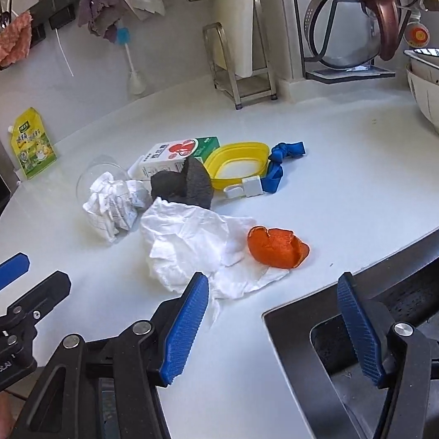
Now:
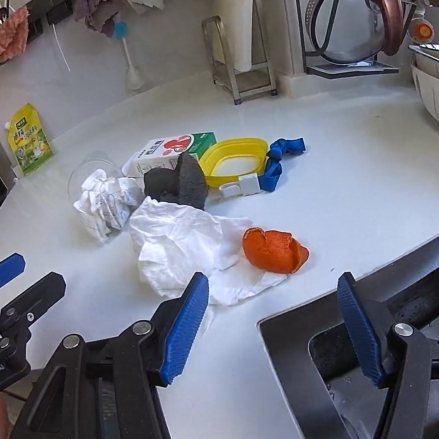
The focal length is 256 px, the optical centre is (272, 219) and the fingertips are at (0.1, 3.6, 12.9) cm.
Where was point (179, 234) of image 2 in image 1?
[187, 233]
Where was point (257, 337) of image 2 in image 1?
[262, 328]
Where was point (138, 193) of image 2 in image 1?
[145, 195]
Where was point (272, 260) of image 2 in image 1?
[275, 256]
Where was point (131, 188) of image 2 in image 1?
[138, 190]
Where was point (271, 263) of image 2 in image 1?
[274, 258]
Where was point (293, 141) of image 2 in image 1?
[293, 144]
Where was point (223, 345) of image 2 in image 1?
[229, 338]
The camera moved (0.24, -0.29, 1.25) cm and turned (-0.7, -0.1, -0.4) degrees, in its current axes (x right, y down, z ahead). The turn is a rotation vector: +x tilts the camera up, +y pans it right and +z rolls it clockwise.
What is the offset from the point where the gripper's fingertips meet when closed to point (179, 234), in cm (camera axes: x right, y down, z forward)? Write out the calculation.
In image 1: (187, 233)
Lens distortion: small
Without the rotation = (187, 233) rotated by (0.7, 0.1, 0.4) degrees = (187, 229)
Parallax in x = 187 − 179 = 8 px, too small to triangulate
Depth ≈ 16.4 cm
Right of the camera ≈ -6.3 cm
Down from the camera ≈ 1.0 cm
From the fingertips = (right, down, depth) − fingertips = (-6.3, 1.0, 16.4) − (0.1, 3.6, 12.9) = (-6.4, -2.6, 3.5) cm
Between the fingers? no
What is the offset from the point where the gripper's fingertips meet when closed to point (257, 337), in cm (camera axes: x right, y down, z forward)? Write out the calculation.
In image 1: (262, 328)
Lens distortion: too large to triangulate
Depth ≈ 14.5 cm
Right of the camera ≈ -0.9 cm
Down from the camera ≈ 7.3 cm
From the fingertips = (right, down, depth) − fingertips = (-0.9, 7.3, 14.5) − (0.1, 3.6, 12.9) = (-1.0, 3.7, 1.6) cm
Between the fingers? no
